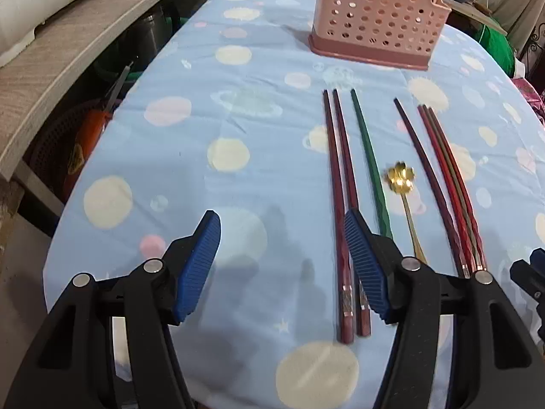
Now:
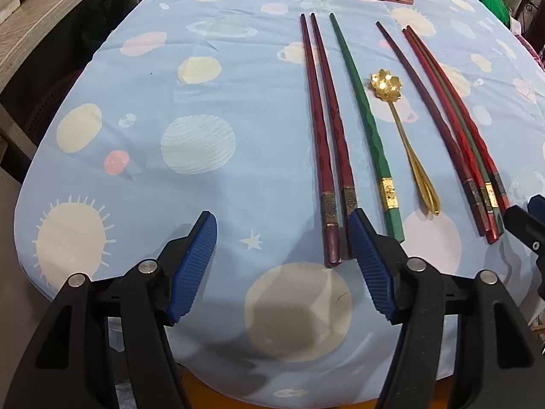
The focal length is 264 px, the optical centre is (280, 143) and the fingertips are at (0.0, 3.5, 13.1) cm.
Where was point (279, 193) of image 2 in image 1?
[305, 286]
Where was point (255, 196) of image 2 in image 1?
[285, 288]
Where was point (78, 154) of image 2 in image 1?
[111, 232]
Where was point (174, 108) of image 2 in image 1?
[206, 197]
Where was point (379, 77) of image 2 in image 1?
[395, 172]
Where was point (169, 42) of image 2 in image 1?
[194, 113]
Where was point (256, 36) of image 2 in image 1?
[281, 116]
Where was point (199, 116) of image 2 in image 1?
[231, 208]
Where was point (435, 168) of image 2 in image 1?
[436, 259]
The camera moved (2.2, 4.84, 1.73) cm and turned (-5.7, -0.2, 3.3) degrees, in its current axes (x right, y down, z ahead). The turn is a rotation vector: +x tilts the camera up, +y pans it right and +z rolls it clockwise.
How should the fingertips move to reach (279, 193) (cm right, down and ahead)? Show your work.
Same point in image 1: (305, 286)
Lens distortion: too large to triangulate
Depth ≈ 14.2 cm
Right of the camera = (x - centre x) * depth / focal length = (279 - 280) * 14.2 / 264 = -0.1 cm
Down from the camera = (y - centre y) * depth / focal length = (193 - 143) * 14.2 / 264 = 2.7 cm
From the fingertips = (right, down, depth) - fingertips = (-0.1, 2.7, 14.2) - (0.0, 3.5, 13.1) = (-0.1, -0.8, 1.1) cm
Between the fingers? maybe
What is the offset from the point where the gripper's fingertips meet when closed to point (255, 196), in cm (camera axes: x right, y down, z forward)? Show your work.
Same point in image 1: (285, 288)
Lens distortion: too large to triangulate
Depth ≈ 14.0 cm
Right of the camera = (x - centre x) * depth / focal length = (255 - 280) * 14.0 / 264 = -1.3 cm
Down from the camera = (y - centre y) * depth / focal length = (196 - 143) * 14.0 / 264 = 2.8 cm
From the fingertips = (right, down, depth) - fingertips = (-1.3, 2.8, 14.0) - (0.0, 3.5, 13.1) = (-1.3, -0.7, 0.9) cm
Between the fingers? maybe
